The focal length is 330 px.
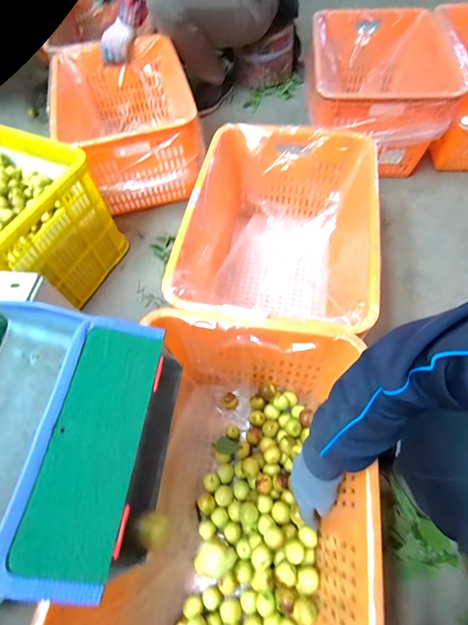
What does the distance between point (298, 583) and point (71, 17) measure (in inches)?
79.42

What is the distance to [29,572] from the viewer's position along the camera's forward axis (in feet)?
0.846

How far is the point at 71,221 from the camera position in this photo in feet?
2.496

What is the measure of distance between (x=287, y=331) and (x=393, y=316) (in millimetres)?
458

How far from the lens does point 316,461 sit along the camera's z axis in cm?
43.1

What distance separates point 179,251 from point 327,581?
1.915 feet

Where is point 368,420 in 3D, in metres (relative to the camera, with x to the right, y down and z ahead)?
(0.149, 0.120, 0.361)

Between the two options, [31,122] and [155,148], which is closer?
[155,148]

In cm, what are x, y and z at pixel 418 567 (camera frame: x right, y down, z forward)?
(33.0, 45.6, 58.1)

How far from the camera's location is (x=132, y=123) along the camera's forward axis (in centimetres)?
124.8

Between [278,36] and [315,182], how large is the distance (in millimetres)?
753

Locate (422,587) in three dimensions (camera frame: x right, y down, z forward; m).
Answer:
(0.329, 0.478, 0.566)

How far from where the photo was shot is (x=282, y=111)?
133.5 cm

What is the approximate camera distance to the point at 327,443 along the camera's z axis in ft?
1.308

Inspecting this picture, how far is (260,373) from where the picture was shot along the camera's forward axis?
26.43 inches

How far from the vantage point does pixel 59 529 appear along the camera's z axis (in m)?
0.276

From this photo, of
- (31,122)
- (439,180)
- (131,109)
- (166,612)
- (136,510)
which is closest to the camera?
(136,510)

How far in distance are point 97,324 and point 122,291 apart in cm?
58.1

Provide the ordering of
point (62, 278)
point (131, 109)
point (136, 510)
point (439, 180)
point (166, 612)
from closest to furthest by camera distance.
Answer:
1. point (136, 510)
2. point (166, 612)
3. point (62, 278)
4. point (439, 180)
5. point (131, 109)

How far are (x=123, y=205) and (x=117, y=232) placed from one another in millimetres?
143

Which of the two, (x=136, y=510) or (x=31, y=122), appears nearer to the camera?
(x=136, y=510)

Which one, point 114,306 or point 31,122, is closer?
point 114,306

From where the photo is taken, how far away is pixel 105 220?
2.804 ft
